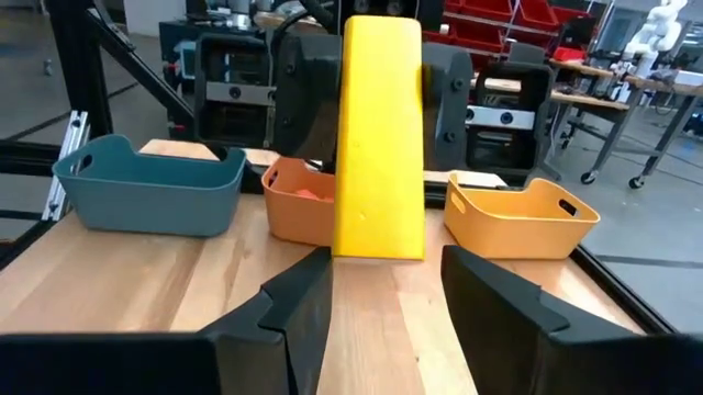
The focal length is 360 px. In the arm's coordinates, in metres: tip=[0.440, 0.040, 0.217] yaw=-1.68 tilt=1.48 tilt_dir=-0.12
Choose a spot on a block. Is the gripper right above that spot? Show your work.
Block: pixel (380, 137)
Spot straight below the gripper: (387, 259)
Offset right in the image ≈ -0.005 m
Offset up in the image ≈ 0.022 m
Image right, in the arm's axes = (cos(yaw), sin(yaw)) = (cos(-1.68), sin(-1.68)) = (-0.109, -0.994)
Image up, in the arm's axes = (-sin(yaw), cos(yaw)) = (0.994, -0.109)
Move = offset right * image right + offset up * image up = -0.005 * (-0.109, -0.994) + 0.022 * (0.994, -0.109) = (0.022, 0.003) m
Target = tip + move = (0.440, 0.040) + (0.022, 0.003) = (0.462, 0.043) m
Distance to move = sqrt(0.022^2 + 0.003^2) = 0.022 m
Lined up (within 0.02 m)? 0.022 >= 0.02, so no
